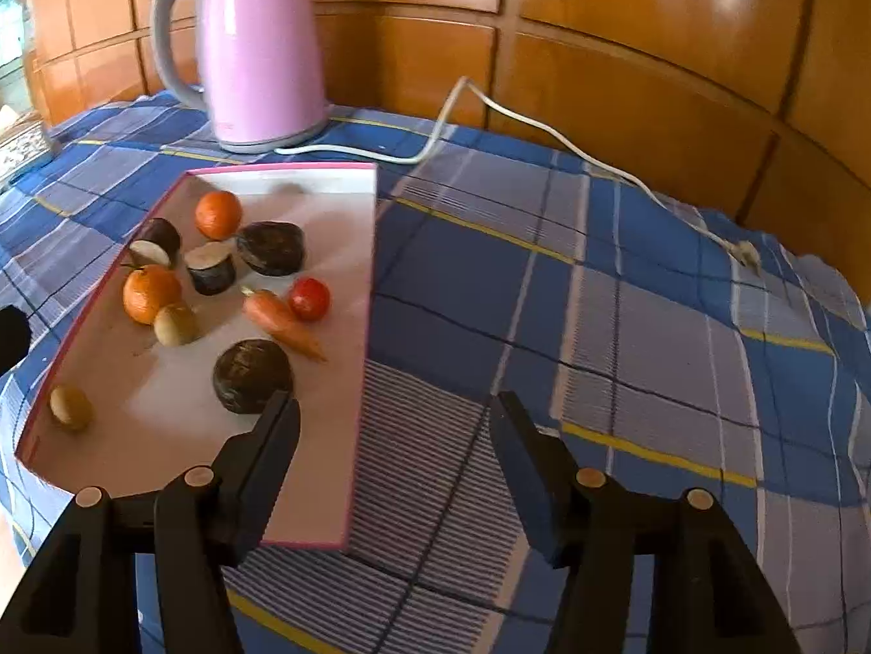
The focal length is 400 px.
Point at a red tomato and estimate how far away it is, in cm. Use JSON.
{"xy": [310, 296], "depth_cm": 22.6}
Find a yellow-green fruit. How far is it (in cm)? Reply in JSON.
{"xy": [174, 323], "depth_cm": 20.7}
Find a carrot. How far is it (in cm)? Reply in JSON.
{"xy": [264, 308], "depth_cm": 22.0}
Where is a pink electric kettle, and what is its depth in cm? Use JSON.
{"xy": [260, 91], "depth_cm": 36.9}
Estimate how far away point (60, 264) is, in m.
0.276
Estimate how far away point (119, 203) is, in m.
0.353
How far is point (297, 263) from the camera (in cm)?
25.8
